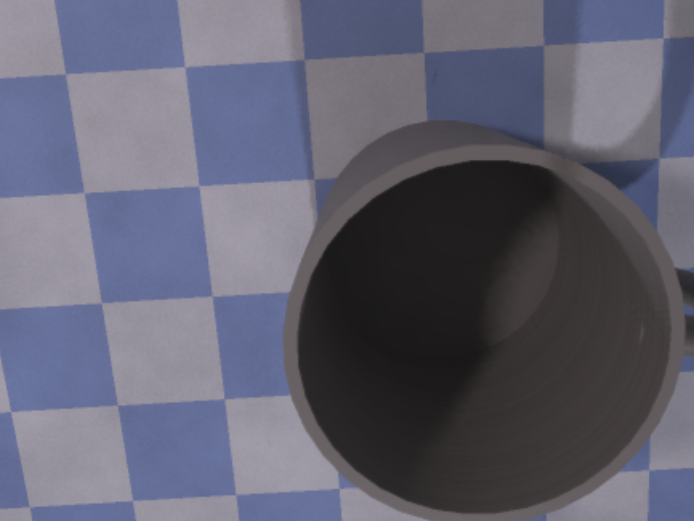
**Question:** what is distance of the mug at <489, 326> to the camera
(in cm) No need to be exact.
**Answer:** The mug at <489, 326> sits about 25 centimetres away.

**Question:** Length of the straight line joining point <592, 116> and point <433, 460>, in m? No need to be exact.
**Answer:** Around 0.13 metres, point to point.

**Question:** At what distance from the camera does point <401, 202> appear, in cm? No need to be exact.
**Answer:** That's 24 centimetres.

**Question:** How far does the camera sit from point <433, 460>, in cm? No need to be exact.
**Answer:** The camera is 19 centimetres from point <433, 460>.

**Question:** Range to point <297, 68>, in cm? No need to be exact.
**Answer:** That's 24 centimetres.

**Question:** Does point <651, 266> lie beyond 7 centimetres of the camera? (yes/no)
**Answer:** Yes.

